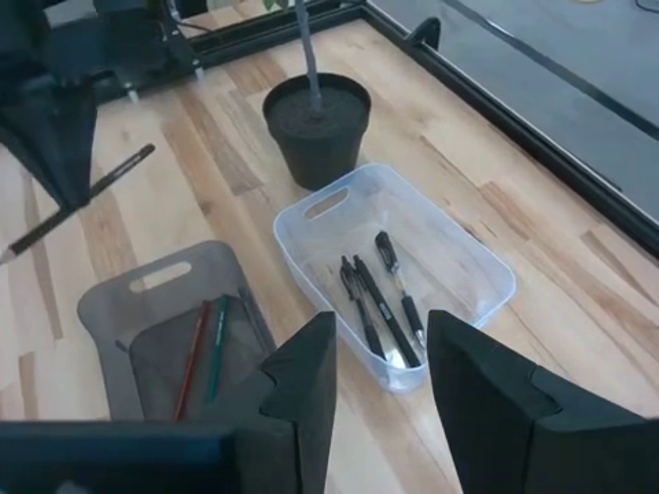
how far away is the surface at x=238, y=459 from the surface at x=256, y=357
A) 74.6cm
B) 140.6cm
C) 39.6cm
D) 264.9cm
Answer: C
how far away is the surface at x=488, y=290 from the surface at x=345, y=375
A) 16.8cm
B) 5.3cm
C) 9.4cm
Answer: A
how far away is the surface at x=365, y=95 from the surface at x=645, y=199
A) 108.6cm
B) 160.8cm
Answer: B
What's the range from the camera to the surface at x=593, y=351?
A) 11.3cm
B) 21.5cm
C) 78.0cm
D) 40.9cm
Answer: D
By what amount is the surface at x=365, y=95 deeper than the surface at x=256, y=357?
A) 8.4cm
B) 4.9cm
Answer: A
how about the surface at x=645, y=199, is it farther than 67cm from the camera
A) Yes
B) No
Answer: A
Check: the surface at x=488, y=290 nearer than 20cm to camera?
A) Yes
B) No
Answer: B
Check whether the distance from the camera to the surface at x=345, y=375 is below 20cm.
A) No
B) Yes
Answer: A
